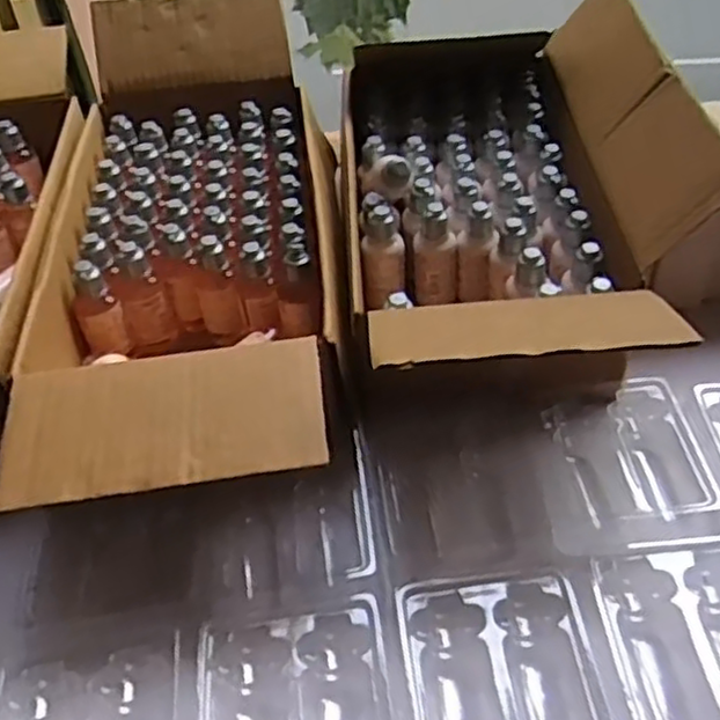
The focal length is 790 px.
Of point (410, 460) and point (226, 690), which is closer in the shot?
point (226, 690)

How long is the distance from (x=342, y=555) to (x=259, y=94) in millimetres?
386

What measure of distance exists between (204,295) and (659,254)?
11.45 inches

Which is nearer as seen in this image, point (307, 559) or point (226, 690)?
point (226, 690)

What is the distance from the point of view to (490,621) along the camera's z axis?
0.386m

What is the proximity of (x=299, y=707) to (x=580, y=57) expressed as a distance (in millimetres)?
471

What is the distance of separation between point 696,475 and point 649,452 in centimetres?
3.2

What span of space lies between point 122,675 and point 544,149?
42.9 cm

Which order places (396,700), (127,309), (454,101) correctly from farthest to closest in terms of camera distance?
(454,101) → (127,309) → (396,700)

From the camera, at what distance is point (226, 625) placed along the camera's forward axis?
402mm

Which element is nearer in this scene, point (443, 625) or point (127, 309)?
point (443, 625)

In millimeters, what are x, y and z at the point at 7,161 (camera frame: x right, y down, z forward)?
(-279, -158, 634)

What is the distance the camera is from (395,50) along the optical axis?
61.8cm

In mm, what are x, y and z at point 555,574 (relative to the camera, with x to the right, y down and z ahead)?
(98, 107, 397)

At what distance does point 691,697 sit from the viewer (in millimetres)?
362

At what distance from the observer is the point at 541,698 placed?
366 mm

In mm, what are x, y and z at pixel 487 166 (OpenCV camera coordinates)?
(96, -146, 584)

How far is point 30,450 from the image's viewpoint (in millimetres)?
385

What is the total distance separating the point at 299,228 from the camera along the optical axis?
51.7 cm

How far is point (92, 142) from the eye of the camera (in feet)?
1.990

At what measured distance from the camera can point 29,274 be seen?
0.486 m

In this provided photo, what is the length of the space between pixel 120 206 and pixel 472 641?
383 mm

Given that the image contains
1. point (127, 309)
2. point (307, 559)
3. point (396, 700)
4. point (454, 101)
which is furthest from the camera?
point (454, 101)
